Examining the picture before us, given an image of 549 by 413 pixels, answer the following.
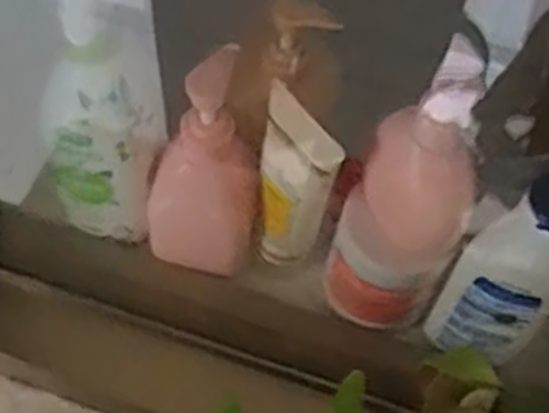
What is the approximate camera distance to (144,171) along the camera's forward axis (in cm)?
52.9

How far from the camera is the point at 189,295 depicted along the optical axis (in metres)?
0.58

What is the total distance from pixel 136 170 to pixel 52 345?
0.14 meters

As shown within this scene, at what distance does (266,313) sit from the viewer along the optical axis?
0.58 metres

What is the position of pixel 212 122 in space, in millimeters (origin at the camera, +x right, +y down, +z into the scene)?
(-34, -46, 490)

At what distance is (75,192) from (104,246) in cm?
5.4

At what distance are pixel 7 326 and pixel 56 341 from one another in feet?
0.11

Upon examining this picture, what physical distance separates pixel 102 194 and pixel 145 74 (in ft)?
0.29

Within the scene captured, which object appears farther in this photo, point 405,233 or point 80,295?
point 80,295

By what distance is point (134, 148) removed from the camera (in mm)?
502

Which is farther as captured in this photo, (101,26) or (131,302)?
(131,302)

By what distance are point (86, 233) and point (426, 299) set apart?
0.22 m

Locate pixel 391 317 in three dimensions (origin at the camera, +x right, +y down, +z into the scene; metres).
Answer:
(0.072, 0.069, 0.564)

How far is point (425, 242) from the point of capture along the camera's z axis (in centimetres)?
49.0

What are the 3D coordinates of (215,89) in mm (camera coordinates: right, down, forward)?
(-31, -61, 473)

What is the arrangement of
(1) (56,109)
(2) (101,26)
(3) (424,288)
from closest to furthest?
1. (2) (101,26)
2. (1) (56,109)
3. (3) (424,288)

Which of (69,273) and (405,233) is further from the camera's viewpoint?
(69,273)

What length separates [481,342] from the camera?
0.54 meters

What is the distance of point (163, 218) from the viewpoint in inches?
21.64

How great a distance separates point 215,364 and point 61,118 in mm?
194

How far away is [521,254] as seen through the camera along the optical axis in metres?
0.46

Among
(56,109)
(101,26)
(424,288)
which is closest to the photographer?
(101,26)

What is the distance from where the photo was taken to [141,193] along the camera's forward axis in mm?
543
